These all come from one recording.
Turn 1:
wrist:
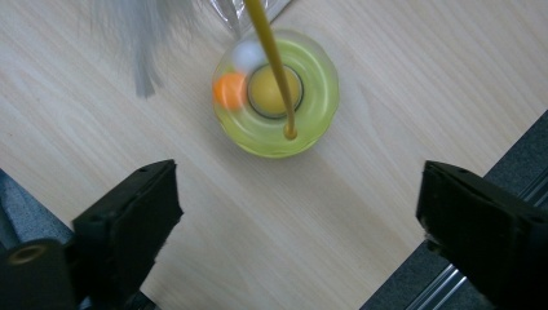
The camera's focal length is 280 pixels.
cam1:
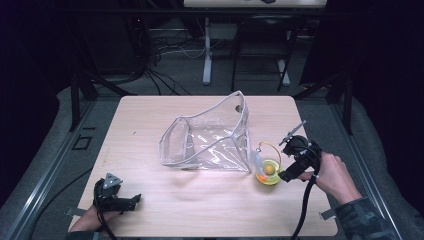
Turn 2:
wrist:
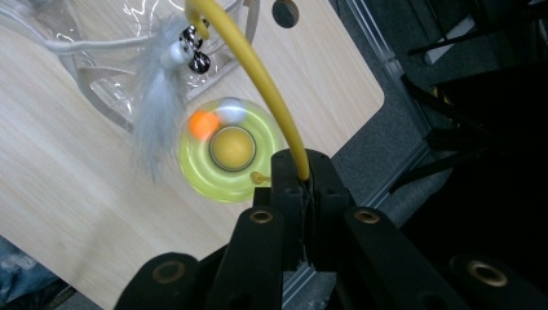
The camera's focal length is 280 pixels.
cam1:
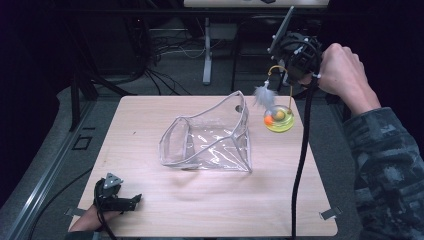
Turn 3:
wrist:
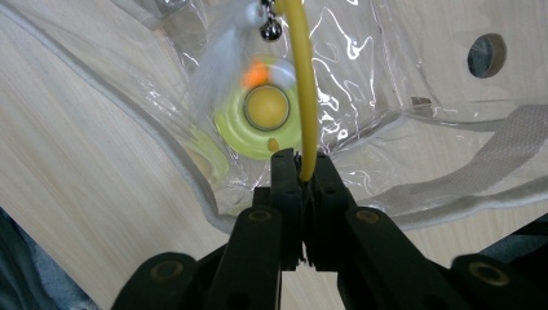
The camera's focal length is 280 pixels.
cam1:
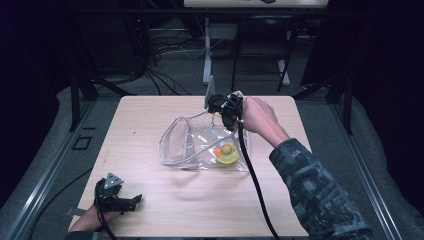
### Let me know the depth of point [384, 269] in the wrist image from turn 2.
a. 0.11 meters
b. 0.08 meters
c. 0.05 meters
c

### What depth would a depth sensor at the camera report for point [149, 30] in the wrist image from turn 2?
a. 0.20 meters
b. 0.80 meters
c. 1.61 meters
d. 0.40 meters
d

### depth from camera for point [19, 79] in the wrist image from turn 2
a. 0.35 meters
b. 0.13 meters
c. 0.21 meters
a

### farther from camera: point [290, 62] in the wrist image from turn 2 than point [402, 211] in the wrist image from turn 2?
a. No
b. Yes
a

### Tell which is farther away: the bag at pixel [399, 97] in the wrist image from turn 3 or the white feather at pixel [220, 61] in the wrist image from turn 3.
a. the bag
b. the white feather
a

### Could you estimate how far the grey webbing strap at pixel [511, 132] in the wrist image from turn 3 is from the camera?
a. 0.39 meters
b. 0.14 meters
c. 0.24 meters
b

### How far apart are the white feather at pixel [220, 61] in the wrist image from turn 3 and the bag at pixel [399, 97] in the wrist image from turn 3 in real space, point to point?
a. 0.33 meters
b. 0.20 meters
b

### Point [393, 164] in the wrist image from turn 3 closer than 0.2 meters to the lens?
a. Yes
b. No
b

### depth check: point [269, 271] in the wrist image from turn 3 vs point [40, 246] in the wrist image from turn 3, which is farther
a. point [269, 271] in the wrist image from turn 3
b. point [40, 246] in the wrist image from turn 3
b

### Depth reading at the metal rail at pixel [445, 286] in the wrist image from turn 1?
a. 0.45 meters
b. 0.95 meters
b

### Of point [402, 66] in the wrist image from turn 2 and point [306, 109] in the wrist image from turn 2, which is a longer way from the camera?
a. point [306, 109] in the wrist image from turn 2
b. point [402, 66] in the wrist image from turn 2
b

